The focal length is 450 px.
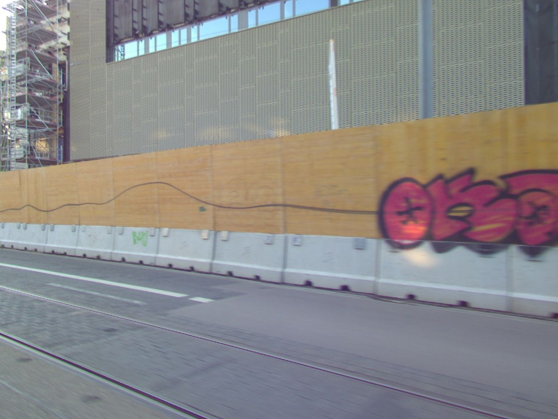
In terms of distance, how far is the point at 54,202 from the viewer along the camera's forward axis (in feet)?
48.6

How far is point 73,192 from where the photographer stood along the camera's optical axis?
46.7ft

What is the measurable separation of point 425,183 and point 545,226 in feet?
5.82

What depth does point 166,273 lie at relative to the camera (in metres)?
10.8

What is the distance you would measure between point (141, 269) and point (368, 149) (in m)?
6.74

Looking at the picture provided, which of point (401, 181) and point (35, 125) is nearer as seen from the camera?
point (401, 181)

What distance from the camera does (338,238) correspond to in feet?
29.5

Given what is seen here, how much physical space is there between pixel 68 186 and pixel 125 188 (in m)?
3.10

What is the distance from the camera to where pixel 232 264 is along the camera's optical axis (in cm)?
1033

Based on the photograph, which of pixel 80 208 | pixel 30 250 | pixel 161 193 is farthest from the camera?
pixel 30 250

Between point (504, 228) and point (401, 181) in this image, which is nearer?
point (504, 228)

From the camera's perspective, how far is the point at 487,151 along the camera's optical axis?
7.50 meters

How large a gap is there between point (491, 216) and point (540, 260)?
34.0 inches

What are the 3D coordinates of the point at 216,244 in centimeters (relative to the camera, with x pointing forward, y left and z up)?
(1073, 149, -81)

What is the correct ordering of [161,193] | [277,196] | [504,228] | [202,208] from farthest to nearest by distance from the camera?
[161,193] → [202,208] → [277,196] → [504,228]

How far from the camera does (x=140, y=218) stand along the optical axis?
1233cm

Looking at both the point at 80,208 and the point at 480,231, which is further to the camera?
the point at 80,208

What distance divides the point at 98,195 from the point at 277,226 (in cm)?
663

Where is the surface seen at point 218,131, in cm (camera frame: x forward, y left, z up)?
(3011, 405, 505)

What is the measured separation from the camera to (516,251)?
7.41 meters

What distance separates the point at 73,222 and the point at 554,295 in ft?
42.2

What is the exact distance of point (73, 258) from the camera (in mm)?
13974

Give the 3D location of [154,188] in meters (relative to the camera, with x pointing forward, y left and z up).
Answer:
(11.92, 3.35, 0.54)
